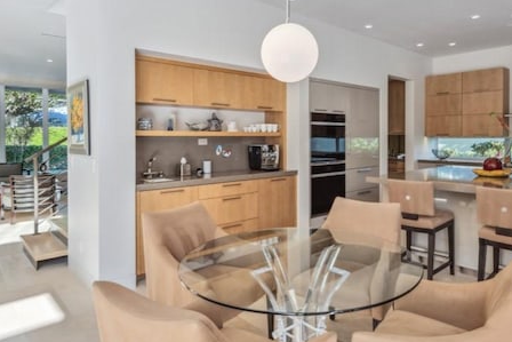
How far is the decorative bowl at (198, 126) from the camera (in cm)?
419.9
